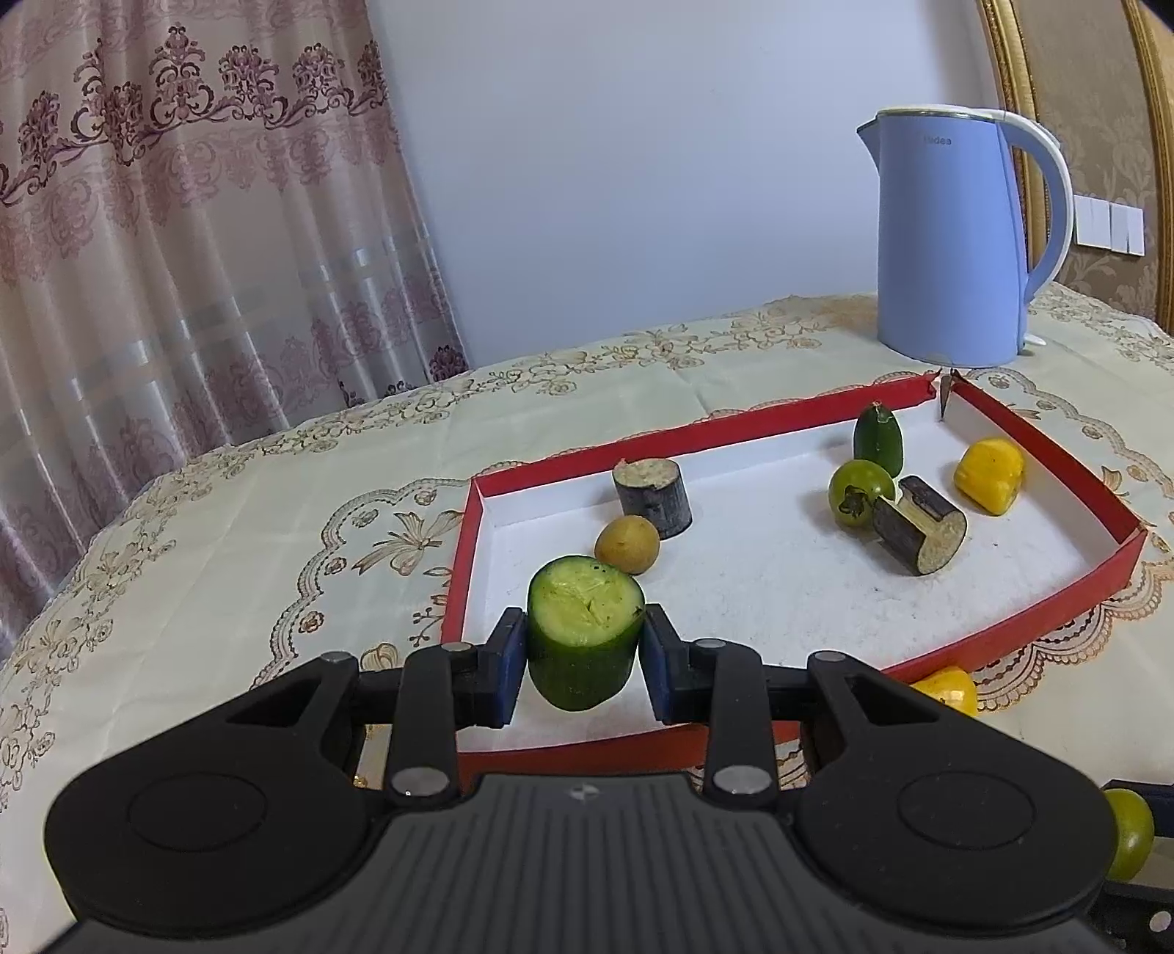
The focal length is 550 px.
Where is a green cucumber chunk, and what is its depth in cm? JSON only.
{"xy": [585, 607], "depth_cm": 13.9}
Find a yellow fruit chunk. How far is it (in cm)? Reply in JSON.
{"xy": [988, 472], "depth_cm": 23.3}
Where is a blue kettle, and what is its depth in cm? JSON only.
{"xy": [955, 286], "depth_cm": 36.5}
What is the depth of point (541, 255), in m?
1.147
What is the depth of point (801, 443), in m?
0.316
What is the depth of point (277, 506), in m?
0.419
